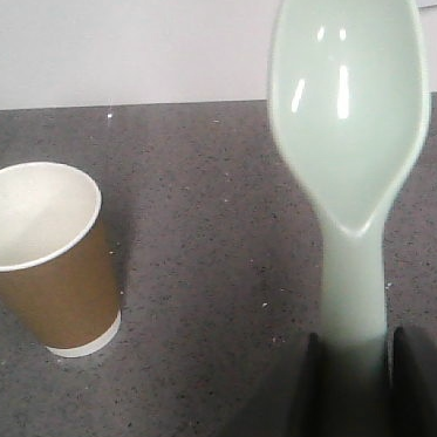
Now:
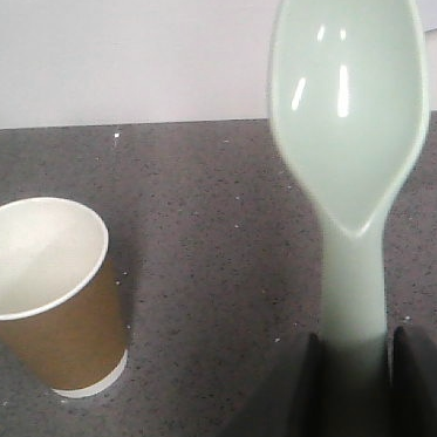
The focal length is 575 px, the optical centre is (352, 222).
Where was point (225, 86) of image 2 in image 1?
[215, 67]
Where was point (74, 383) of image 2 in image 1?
[69, 342]
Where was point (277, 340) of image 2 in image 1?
[264, 304]
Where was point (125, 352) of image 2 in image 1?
[119, 314]
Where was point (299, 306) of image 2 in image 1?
[285, 273]
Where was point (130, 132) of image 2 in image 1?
[123, 113]
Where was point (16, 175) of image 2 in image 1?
[13, 152]
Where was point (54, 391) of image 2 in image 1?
[50, 351]
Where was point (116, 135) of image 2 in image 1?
[109, 115]
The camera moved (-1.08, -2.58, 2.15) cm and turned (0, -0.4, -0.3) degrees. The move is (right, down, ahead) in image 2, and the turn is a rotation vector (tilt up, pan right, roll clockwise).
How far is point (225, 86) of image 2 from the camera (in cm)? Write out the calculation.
Same point in image 1: (215, 67)
Lens distortion: small
With the camera's turn undone = (215, 67) rotated by (0, 0.4, 0.3) degrees = (220, 67)
Shift in y = 67 - 86 = -19 px
Pixels from centre = 67 - 222 = -155 px
Depth = (focal length · move down - pixels from centre · move ahead) / shift = (575 · (-2.58) - (-155) · 2.15) / (-19) = (-1483.5 - (-333.25)) / (-19) = -1150.25 / (-19) = 60.5 cm
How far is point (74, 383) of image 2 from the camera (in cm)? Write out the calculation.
Same point in image 1: (69, 342)
Lens distortion: small
With the camera's turn undone = (69, 342) rotated by (0, 0.4, 0.3) degrees = (73, 340)
Shift in y = 340 - 383 = -43 px
Pixels from centre = 340 - 222 = 118 px
Depth = (focal length · move down - pixels from centre · move ahead) / shift = (575 · (-2.58) - 118 · 2.15) / (-43) = (-1483.5 - 253.7) / (-43) = -1737.2 / (-43) = 40.4 cm
